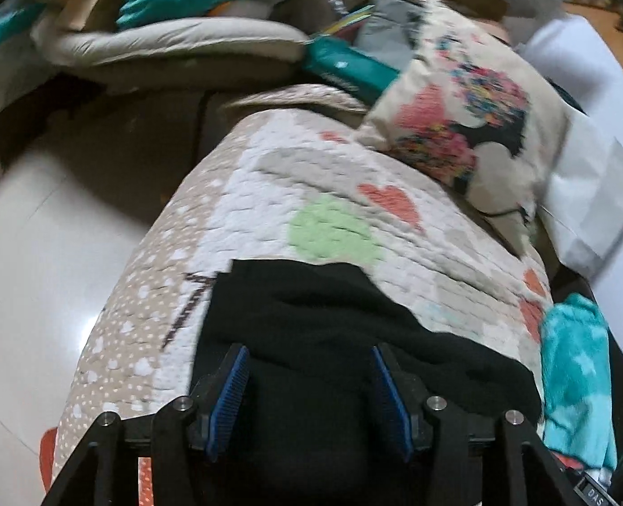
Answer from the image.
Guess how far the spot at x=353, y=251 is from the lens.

24.9 cm

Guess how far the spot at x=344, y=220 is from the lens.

27.1 cm

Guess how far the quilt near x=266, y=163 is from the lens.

28.1 cm

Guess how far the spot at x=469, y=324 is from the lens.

27.4 cm

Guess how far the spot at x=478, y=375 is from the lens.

16.5 cm

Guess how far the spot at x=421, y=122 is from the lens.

34.7 cm

